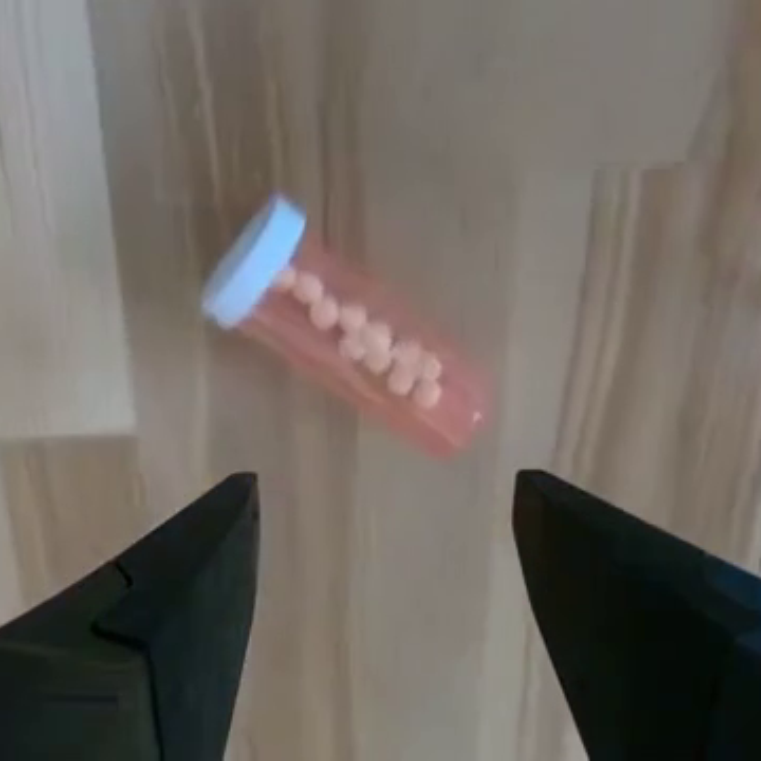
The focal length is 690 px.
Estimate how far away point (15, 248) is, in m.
0.14
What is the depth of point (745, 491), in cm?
19.1
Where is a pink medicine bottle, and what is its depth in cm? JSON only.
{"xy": [288, 294], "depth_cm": 15.6}
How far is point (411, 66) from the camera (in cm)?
14.2
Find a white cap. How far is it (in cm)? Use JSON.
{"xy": [265, 246], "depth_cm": 13.1}
